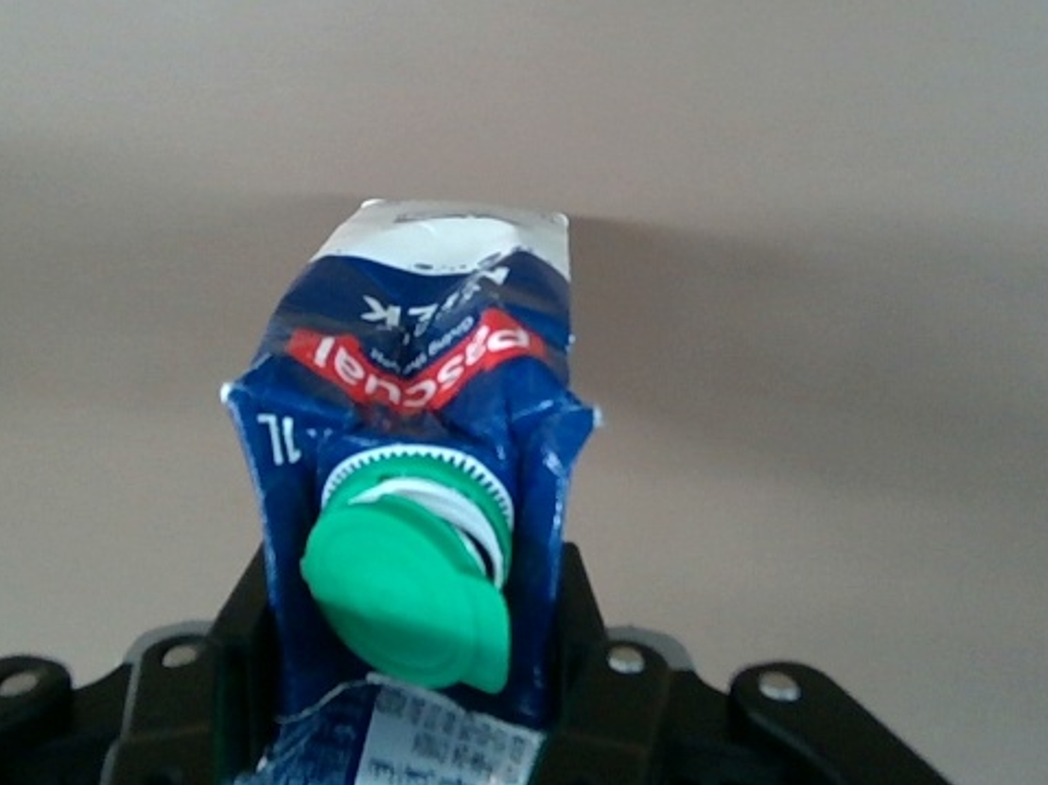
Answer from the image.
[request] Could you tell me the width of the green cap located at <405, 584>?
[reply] 35 mm
